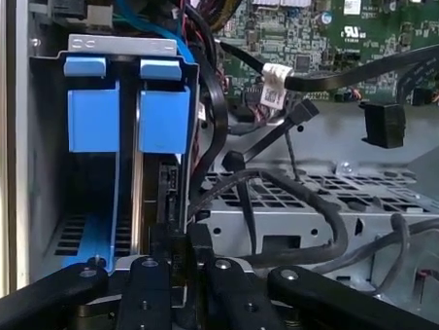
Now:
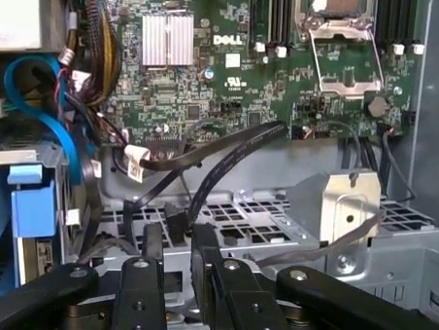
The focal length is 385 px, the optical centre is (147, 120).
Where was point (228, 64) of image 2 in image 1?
[347, 11]
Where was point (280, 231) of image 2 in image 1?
[411, 203]
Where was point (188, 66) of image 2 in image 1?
[302, 9]
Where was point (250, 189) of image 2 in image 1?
[355, 162]
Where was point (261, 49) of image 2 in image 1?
out of view
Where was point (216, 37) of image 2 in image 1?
out of view
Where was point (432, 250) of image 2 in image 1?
out of view
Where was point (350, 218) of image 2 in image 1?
out of view
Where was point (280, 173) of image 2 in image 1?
hidden
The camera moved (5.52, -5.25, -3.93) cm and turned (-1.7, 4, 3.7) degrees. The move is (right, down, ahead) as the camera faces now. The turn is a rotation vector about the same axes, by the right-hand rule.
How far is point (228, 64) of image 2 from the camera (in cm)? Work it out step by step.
Same point in image 1: (347, 11)
Lens distortion: small
With the camera's turn undone = (347, 11) rotated by (1.7, -4, -3.7) degrees = (308, -9)
Disparity in x = 308 - 228 = 80 px
Pixels from centre = 308 - 147 = 161 px
Depth = (focal length · move right - pixels from centre · move ahead) / disparity = (385 · 5.52 - 161 · (-3.93)) / 80 = (2125.2 - (-632.73)) / 80 = 2757.93 / 80 = 34.5 cm
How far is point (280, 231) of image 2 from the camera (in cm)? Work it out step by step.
Same point in image 1: (411, 203)
Lens distortion: too large to triangulate
Depth ≈ 31.0 cm
